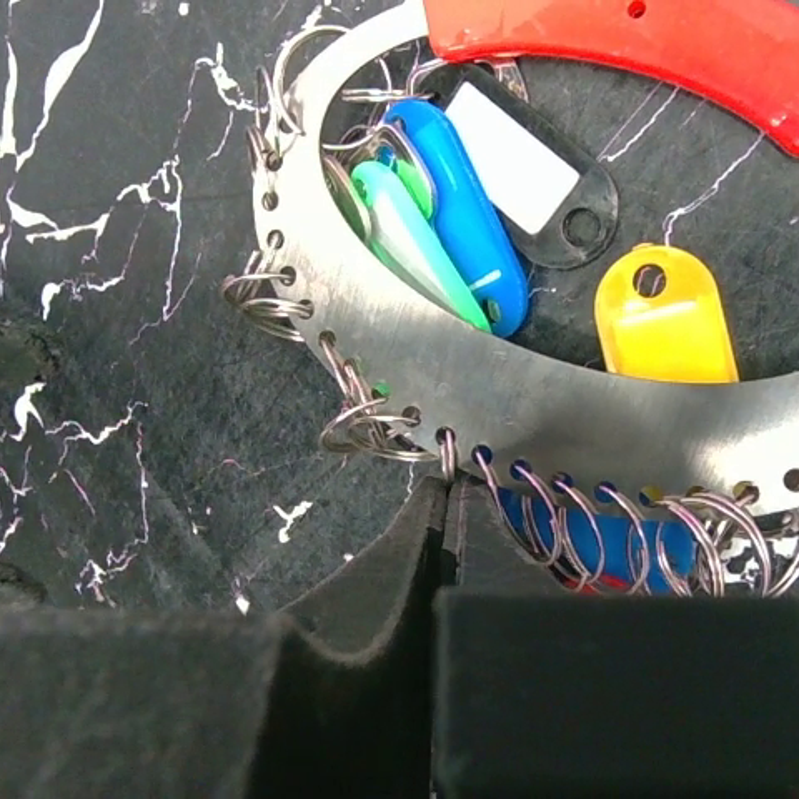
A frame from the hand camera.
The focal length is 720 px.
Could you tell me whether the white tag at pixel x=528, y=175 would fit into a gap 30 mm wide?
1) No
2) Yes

2

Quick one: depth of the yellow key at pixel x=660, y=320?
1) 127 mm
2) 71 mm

1

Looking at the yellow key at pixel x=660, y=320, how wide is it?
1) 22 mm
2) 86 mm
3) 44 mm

1

